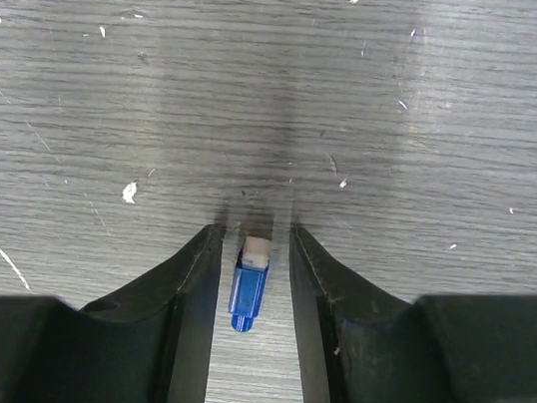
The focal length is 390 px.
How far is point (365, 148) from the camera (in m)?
0.134
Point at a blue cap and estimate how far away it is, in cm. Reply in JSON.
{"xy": [249, 288], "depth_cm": 15.1}
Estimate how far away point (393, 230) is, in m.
0.146
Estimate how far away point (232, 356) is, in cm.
17.9
